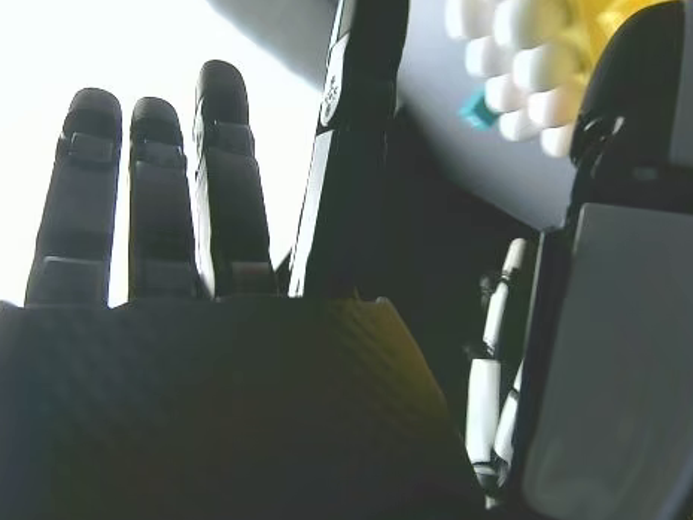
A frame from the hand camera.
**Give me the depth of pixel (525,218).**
0.777 m or so.

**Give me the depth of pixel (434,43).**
0.511 m or so.

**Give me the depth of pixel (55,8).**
0.416 m or so.

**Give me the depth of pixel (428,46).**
0.522 m or so.

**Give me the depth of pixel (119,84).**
0.474 m or so.

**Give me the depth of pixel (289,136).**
0.622 m or so.

